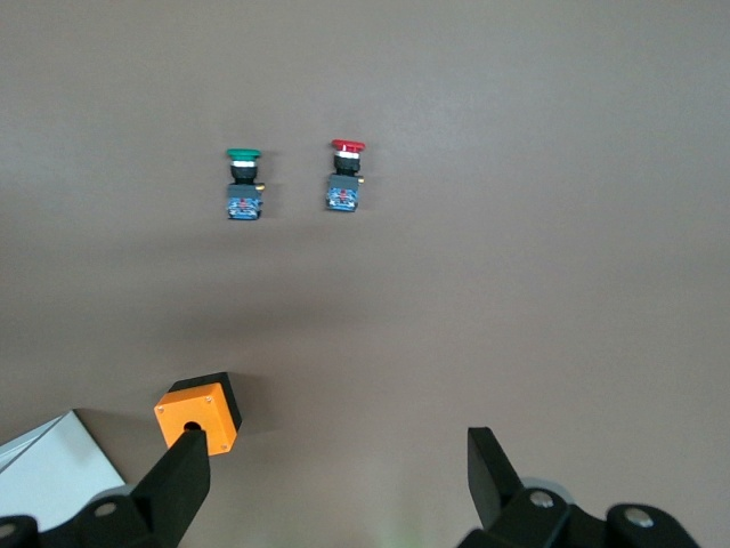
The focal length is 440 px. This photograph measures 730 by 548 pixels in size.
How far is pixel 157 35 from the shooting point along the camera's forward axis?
47.6 centimetres

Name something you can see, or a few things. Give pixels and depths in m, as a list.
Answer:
- orange box (201, 413): 0.519 m

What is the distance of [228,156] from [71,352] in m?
0.32

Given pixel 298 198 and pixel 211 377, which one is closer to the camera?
pixel 298 198

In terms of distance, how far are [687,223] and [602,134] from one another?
6.38 inches

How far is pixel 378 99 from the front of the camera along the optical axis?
19.74 inches

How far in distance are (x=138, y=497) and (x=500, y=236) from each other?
1.629 ft

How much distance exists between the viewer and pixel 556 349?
1.918 ft

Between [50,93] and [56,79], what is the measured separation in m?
0.02

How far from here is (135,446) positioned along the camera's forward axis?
59.4 centimetres

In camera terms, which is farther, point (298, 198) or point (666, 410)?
point (666, 410)

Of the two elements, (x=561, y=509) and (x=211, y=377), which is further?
(x=211, y=377)

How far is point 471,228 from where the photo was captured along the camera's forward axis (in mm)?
541

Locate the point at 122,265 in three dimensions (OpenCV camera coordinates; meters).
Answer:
(-0.299, -0.013, 0.535)

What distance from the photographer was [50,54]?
1.563 feet

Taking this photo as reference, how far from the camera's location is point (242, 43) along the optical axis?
0.48 meters

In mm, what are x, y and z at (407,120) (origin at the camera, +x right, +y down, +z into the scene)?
(46, -179, 508)

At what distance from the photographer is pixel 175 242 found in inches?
20.91
